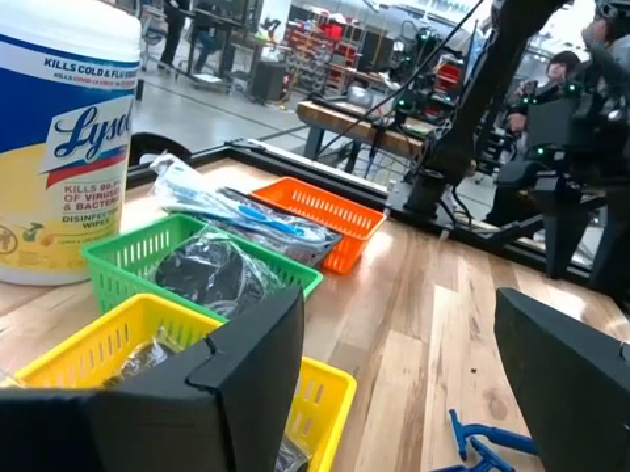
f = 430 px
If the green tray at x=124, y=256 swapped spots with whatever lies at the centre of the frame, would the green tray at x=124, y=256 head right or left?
Right.
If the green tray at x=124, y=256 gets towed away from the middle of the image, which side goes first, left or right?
Left.
